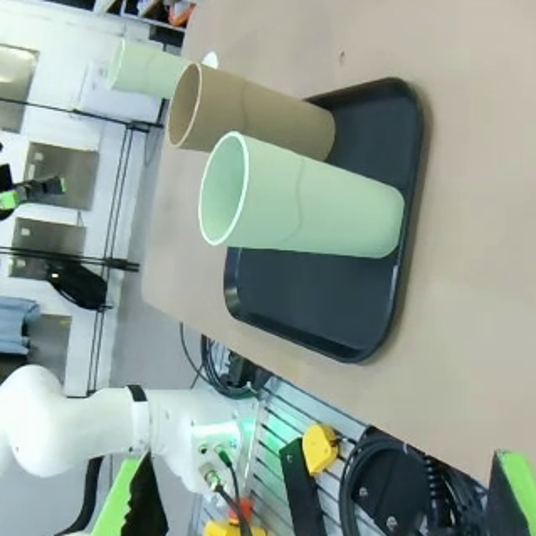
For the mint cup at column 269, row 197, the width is 7.1 cm.
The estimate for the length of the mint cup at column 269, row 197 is 16.8 cm.
